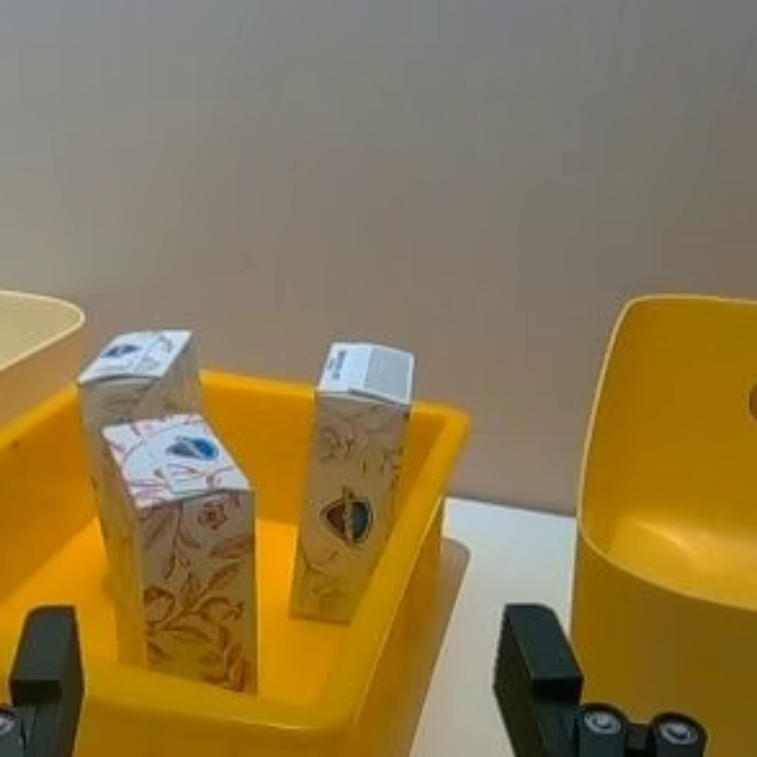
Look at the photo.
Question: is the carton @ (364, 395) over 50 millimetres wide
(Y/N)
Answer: N.

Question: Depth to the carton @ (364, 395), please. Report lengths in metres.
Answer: 0.372 metres.

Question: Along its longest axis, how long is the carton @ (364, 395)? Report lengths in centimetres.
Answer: 11.2 centimetres.

